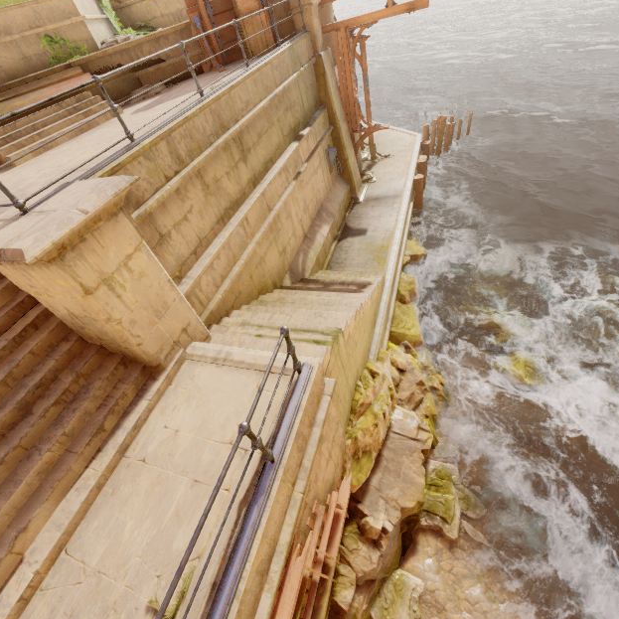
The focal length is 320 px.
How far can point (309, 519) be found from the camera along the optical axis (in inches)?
177

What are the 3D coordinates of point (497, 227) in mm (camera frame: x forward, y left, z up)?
(14326, -8434, 3708)

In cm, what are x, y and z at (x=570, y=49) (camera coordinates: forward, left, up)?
(2798, -2288, 2280)

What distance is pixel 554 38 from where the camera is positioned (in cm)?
3116

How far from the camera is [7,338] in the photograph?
4.41 meters

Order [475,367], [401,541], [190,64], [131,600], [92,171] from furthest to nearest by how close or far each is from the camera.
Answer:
[475,367] > [401,541] > [190,64] > [92,171] > [131,600]

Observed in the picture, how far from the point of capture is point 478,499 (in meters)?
7.10

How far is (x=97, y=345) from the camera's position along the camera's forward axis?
15.4 feet

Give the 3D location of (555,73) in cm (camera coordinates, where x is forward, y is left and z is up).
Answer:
(2505, -1933, 1855)

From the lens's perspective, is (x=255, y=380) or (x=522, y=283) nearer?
(x=255, y=380)

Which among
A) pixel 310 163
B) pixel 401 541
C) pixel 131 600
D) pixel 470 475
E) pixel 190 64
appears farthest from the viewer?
pixel 310 163

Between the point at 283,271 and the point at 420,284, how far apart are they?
6.46 meters

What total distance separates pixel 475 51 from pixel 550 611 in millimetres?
46302

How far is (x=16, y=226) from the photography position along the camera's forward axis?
346cm

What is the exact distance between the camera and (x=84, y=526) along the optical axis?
3.66m

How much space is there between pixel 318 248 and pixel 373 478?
23.0 ft

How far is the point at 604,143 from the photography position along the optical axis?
55.2ft

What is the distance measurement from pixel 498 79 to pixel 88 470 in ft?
120

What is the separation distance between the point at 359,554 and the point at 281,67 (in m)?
11.8

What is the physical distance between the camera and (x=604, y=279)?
35.8 feet

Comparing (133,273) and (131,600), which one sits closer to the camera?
(131,600)

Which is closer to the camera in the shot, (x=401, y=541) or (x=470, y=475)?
(x=401, y=541)

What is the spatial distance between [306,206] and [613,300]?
10065mm
